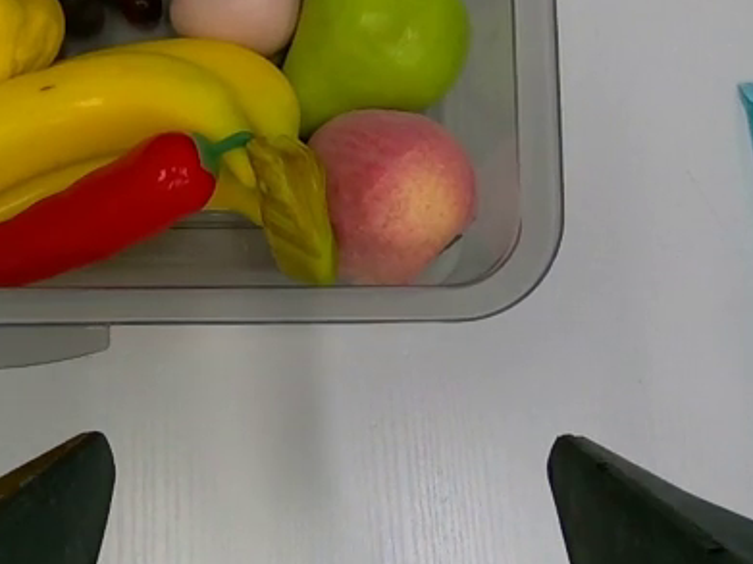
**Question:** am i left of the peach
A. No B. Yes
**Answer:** B

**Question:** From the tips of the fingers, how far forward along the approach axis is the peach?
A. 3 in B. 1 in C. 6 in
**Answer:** C

